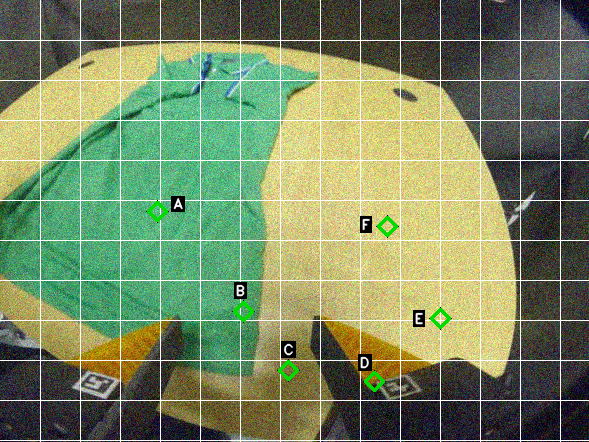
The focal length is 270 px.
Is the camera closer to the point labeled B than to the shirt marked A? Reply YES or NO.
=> YES
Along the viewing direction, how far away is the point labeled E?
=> Estimated at 20.9 cm.
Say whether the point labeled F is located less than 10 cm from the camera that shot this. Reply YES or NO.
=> NO
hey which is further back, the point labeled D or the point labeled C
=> The point labeled C is farther.
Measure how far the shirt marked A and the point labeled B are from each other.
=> It's about 13.4 cm.
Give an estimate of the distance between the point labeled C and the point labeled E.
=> Around 14.9 cm, point to point.
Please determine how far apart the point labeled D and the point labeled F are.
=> Around 19.7 cm.
